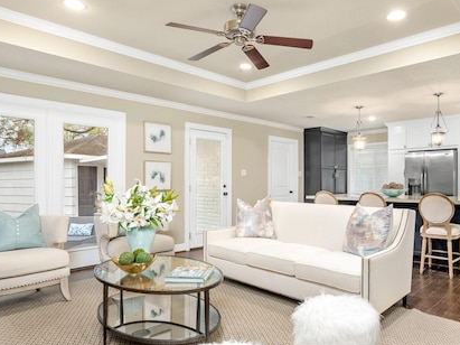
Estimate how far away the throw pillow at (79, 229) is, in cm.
443.4
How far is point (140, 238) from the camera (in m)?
2.639
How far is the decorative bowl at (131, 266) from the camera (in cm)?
245.3
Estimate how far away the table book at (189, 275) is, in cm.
237.5
